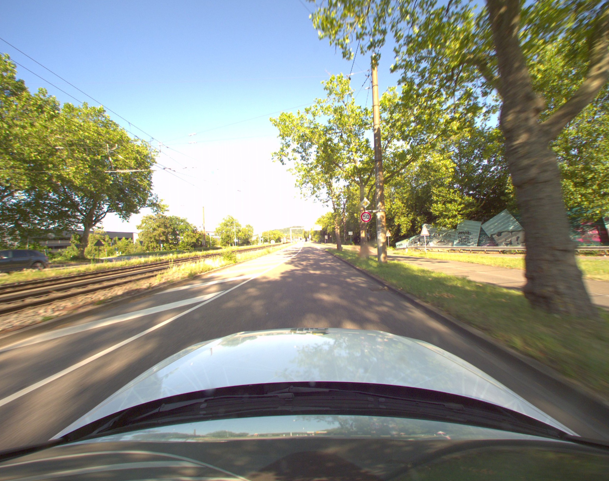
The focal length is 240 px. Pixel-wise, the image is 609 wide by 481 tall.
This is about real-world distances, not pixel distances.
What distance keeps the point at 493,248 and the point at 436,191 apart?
350 inches

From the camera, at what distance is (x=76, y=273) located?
12863mm

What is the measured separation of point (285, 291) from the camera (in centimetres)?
711

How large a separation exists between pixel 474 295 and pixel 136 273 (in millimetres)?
14936

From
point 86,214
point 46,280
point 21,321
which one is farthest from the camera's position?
point 86,214

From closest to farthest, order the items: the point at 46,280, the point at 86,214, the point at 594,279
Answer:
the point at 594,279
the point at 46,280
the point at 86,214

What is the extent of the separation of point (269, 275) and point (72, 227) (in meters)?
32.9

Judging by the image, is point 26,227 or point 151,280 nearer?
point 151,280

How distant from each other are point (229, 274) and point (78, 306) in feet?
18.2

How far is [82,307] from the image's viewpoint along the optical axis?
601 centimetres

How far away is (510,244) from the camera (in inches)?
938

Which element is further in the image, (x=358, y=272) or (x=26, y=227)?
(x=26, y=227)

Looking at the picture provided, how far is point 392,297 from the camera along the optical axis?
6.14 metres

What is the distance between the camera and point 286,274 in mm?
10663

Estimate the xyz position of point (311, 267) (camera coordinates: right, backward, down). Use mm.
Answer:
(426, -13582, 1512)

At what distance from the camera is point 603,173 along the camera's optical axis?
16.5 meters

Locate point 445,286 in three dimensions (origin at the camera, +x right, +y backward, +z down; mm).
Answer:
(4286, -7081, 1365)

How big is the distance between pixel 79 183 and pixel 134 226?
55.0m

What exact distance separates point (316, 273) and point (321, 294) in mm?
4264

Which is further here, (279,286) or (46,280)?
(46,280)

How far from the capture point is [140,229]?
6647 cm

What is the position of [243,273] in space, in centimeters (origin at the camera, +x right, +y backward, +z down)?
(-292, -1141, 156)

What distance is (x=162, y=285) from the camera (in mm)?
7786
